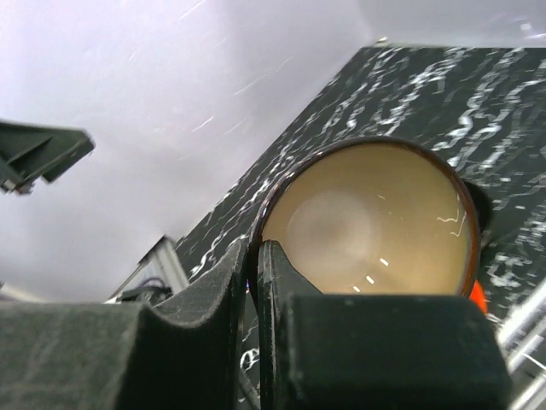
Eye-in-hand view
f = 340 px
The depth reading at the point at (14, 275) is 721 mm.
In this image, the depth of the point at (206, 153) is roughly 800 mm.
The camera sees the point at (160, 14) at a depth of 639 mm.
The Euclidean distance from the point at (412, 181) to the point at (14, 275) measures 859 mm.
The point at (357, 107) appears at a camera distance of 718 mm.
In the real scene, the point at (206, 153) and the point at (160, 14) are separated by 295 mm, point to point.
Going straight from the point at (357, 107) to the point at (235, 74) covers 280 mm.
